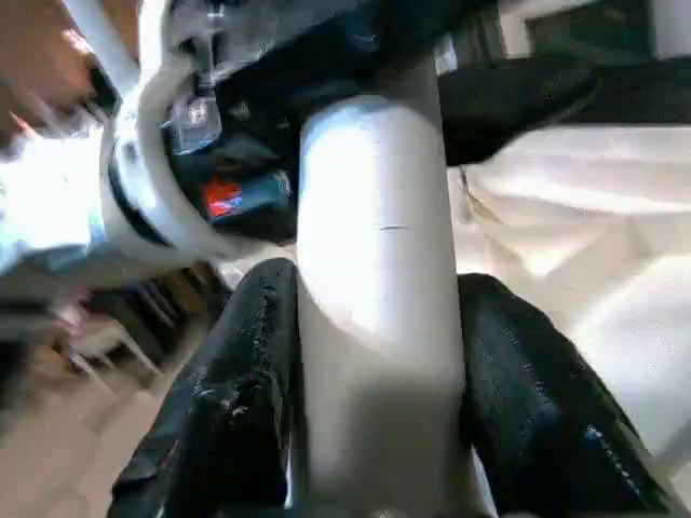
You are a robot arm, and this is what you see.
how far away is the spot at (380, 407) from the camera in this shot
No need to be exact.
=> Roughly 3 inches
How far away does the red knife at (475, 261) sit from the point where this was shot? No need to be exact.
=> No red knife in view
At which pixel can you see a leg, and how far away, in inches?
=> (373, 271), 3 inches
